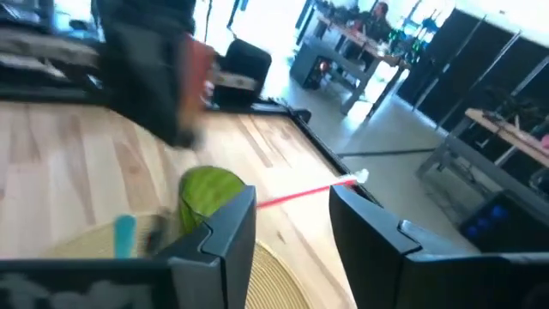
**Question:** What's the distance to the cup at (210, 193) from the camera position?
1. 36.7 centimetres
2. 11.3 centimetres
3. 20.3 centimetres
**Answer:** 1

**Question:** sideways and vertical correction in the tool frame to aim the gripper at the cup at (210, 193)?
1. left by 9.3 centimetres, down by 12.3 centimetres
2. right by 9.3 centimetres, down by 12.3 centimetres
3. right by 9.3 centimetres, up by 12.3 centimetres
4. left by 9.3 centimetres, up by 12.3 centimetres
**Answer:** 1

